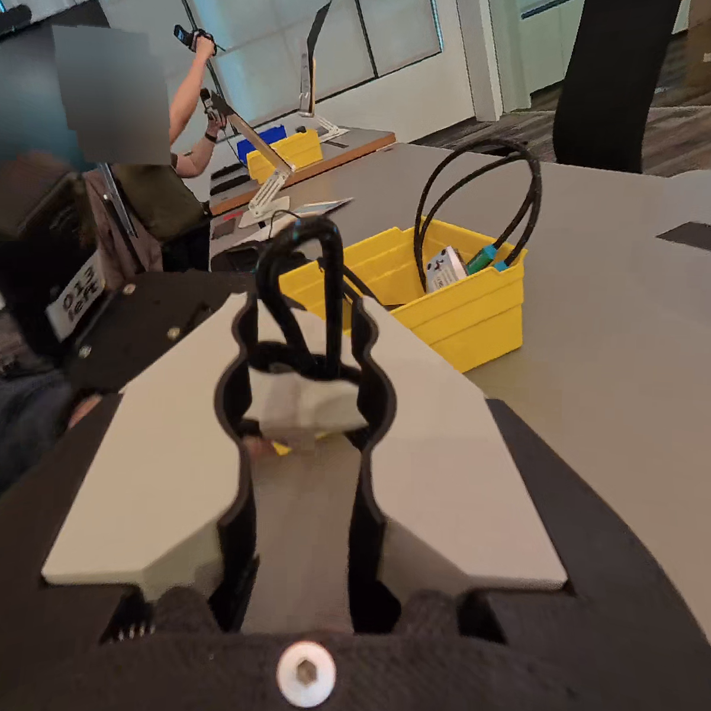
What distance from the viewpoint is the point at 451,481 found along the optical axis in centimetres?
7.9

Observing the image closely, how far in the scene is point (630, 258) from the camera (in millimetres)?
584

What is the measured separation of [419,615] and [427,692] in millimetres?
10

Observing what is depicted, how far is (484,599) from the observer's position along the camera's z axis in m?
0.064

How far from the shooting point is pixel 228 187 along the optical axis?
201.2cm

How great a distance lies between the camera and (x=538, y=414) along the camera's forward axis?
0.415 m

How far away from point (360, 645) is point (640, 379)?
0.429 metres

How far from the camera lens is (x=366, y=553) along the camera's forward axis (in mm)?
77

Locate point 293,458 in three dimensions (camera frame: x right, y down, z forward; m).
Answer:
(-0.063, 0.098, 0.450)

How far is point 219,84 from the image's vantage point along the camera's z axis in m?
4.460

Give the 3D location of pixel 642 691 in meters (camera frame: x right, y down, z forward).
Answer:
(0.031, 0.037, 0.057)

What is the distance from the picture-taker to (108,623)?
0.179 feet

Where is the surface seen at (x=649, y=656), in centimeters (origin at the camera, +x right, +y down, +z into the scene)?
(3.3, 3.5, 6.0)

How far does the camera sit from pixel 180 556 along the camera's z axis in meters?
0.063
